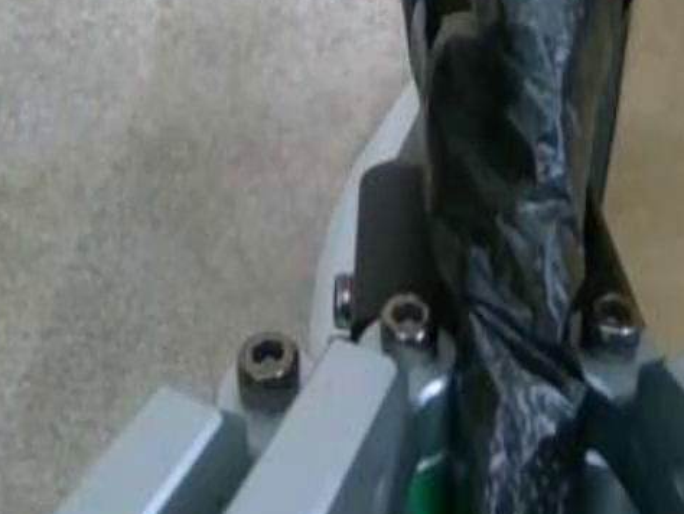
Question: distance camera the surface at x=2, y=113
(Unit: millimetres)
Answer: Depth: 295 millimetres.

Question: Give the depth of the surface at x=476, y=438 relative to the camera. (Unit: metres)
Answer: Close to 0.091 metres.

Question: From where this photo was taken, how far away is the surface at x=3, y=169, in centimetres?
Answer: Somewhere near 29.4 centimetres.

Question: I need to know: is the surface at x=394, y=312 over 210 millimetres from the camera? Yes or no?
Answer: No.

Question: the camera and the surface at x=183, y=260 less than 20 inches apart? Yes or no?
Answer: Yes.

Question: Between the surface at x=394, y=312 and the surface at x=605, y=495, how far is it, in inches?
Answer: They're about 1.3 inches apart.

